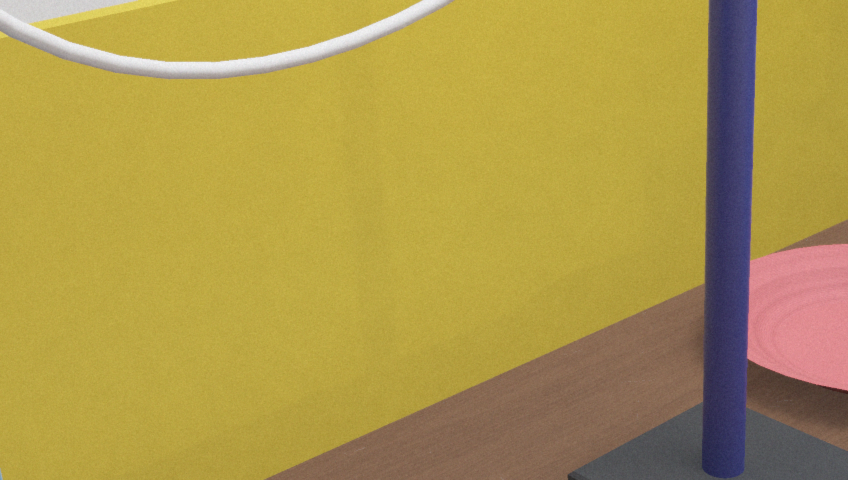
<question>How far into the scene is pixel (544, 81), counting from the camera?</question>
<answer>roughly 102.1 centimeters</answer>
<question>which one is more distant pixel (262, 475) or pixel (755, 447)</question>
<answer>pixel (262, 475)</answer>
<question>Can you tell if pixel (229, 215) is more than 200 centimeters away from the camera? Return a boolean.</question>
<answer>false</answer>
<question>Which is farther away in this picture, pixel (741, 268) or pixel (400, 221)?</question>
<answer>pixel (400, 221)</answer>
